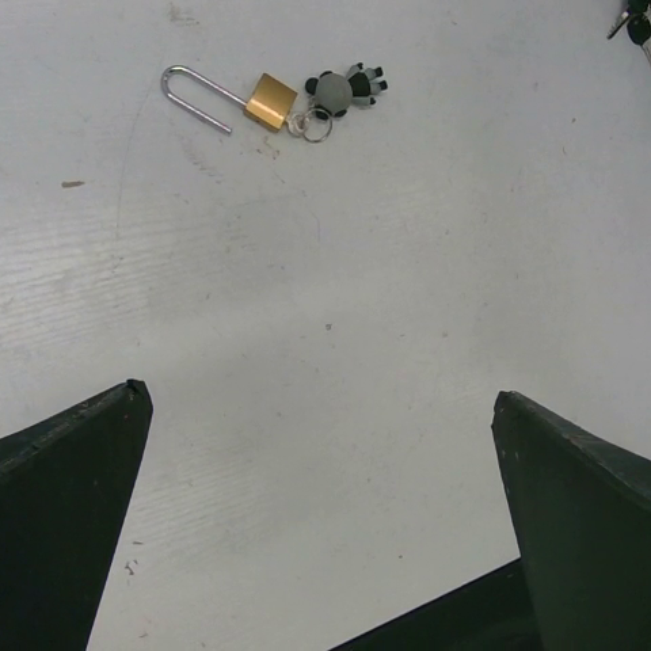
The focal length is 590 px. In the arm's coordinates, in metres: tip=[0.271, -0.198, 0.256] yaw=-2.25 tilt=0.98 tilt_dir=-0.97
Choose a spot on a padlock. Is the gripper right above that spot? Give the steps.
Padlock: pixel (267, 107)
Going straight down, the gripper lands at: (183, 368)
Offset right in the picture ~ 0.048 m
Offset up in the picture ~ 0.171 m
Picture right, in the arm's axes = (cos(yaw), sin(yaw)) = (cos(-2.25), sin(-2.25)) = (-0.628, -0.778)
Picture up, in the arm's axes = (-sin(yaw), cos(yaw)) = (0.778, -0.628)
Move = offset right * picture right + offset up * picture up = 0.048 * (-0.628, -0.778) + 0.171 * (0.778, -0.628) = (0.103, -0.145) m
Target = tip + move = (0.271, -0.198) + (0.103, -0.145) = (0.374, -0.343) m
Length of the move = sqrt(0.103**2 + (-0.145)**2) = 0.178 m
Lined up (within 0.02 m)? 0.178 >= 0.02, so no
